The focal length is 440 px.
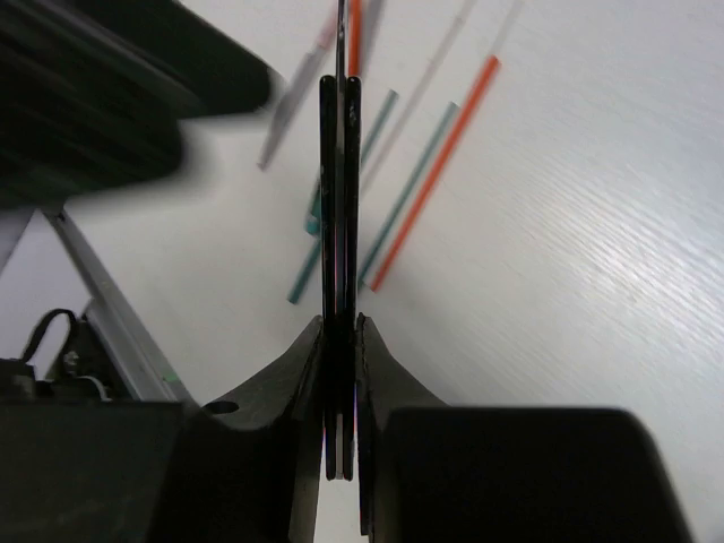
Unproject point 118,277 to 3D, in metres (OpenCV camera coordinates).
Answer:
(-0.268, -0.001, 0.483)

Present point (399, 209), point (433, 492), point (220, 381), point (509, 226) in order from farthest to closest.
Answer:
point (220, 381)
point (399, 209)
point (509, 226)
point (433, 492)

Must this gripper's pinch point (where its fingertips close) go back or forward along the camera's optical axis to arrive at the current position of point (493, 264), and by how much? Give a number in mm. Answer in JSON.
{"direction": "forward", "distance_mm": 143}

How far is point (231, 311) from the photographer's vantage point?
0.397m

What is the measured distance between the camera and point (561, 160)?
281 mm

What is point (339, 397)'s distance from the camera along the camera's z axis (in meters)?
0.124

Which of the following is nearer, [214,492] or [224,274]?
[214,492]

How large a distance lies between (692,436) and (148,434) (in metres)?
0.286

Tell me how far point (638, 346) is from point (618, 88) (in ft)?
0.516

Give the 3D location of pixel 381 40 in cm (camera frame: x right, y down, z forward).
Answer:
(1.6, -19.3, 35.7)

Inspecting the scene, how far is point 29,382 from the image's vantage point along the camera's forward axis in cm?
37.9

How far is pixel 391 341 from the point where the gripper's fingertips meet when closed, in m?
0.175

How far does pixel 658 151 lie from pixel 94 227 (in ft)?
1.815

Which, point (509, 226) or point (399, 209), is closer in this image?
point (509, 226)

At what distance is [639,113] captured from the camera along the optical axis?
263 millimetres

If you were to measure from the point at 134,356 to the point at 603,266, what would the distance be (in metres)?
0.433

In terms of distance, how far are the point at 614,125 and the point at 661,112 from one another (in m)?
0.024

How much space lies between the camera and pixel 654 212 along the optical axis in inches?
9.97

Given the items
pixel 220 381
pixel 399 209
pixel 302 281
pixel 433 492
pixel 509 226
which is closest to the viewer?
pixel 433 492

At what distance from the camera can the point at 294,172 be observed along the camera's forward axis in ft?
1.252

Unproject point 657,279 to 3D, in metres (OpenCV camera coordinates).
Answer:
(0.167, 0.001, 0.248)

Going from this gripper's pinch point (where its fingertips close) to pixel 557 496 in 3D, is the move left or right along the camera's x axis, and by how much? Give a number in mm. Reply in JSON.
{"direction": "right", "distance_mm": 20}

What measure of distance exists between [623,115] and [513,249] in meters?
0.103

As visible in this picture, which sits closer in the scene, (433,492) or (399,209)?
(433,492)

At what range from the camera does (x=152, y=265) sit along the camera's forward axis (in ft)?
1.500

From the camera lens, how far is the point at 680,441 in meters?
0.234

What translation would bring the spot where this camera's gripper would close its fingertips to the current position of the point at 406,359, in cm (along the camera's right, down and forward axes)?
(3.8, 4.1, 16.4)
